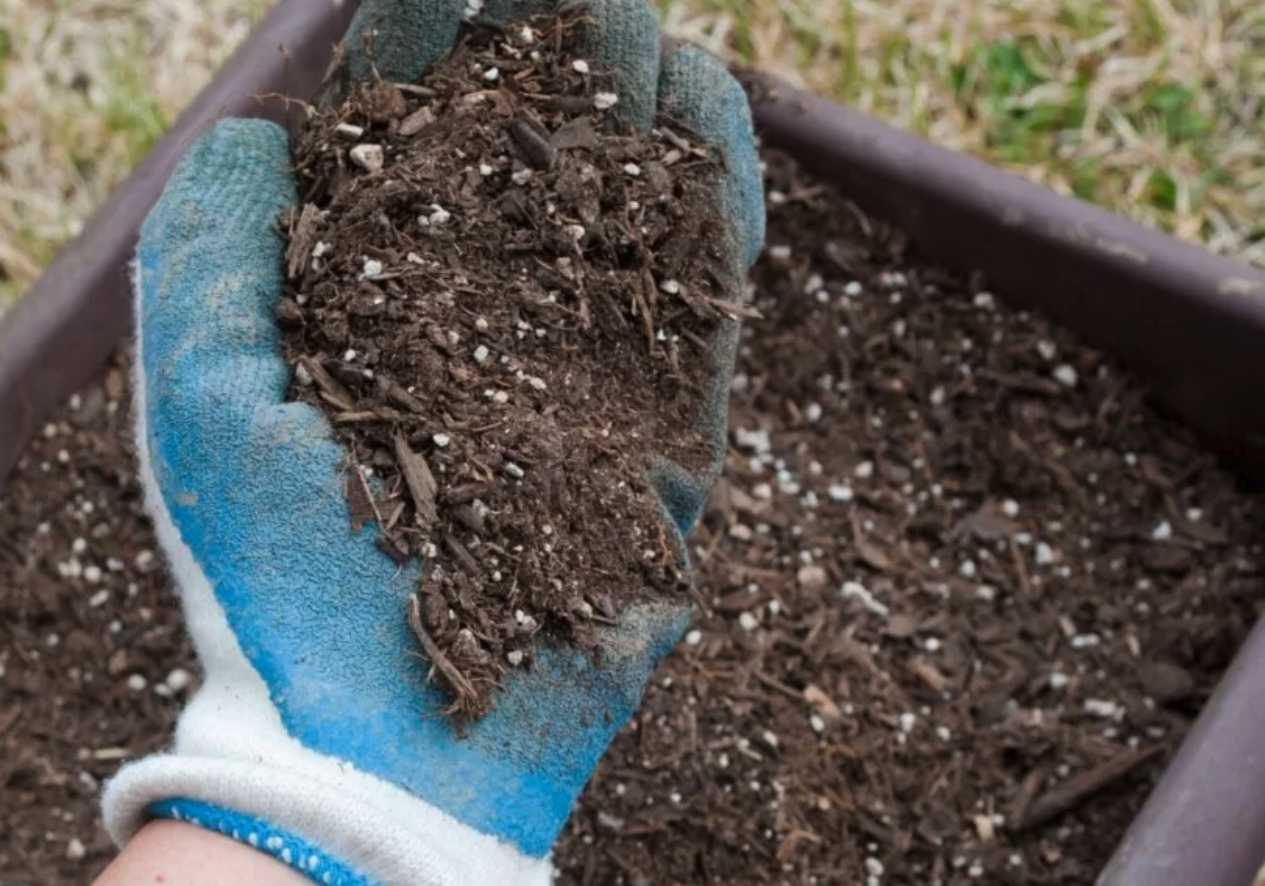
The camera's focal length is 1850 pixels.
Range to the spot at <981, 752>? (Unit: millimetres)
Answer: About 470 mm
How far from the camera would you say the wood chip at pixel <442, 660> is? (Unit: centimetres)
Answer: About 35.8 cm
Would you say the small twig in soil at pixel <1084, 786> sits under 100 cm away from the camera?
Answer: Yes
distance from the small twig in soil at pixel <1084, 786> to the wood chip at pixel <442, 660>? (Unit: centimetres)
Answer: About 18.7 cm
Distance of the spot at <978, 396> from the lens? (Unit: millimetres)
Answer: About 516 mm
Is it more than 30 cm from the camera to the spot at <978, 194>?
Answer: Yes
